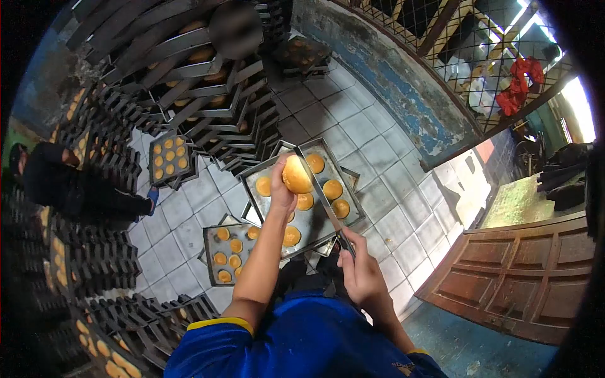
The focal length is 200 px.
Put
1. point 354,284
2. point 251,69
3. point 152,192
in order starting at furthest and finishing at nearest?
1. point 152,192
2. point 251,69
3. point 354,284

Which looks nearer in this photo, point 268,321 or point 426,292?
point 268,321

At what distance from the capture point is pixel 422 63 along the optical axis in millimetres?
984

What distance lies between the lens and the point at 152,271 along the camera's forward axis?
1.272m

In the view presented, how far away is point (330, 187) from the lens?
87.7cm

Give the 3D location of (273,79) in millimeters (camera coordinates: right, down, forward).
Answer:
(-289, -1127, 1733)

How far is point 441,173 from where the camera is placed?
159.6 centimetres

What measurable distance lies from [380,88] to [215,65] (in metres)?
1.554

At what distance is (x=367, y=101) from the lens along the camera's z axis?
1708 millimetres

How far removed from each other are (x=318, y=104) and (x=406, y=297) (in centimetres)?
194.9

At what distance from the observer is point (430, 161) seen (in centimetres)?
144.7

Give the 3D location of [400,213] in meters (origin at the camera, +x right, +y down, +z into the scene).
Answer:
(0.828, 0.185, 1.510)

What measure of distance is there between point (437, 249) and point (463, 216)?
1.613 feet

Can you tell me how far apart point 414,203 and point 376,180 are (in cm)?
39.7

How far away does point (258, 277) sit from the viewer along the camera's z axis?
390 mm

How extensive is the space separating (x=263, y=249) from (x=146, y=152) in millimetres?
1991

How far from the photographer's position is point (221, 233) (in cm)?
127.4

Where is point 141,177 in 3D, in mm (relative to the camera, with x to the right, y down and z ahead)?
(-1552, -140, 1430)

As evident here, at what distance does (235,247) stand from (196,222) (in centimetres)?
45.0

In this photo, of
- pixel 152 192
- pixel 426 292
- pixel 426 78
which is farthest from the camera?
pixel 152 192

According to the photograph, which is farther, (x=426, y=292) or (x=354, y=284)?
(x=426, y=292)

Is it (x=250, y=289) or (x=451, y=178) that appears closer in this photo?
(x=250, y=289)

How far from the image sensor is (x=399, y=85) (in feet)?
4.271
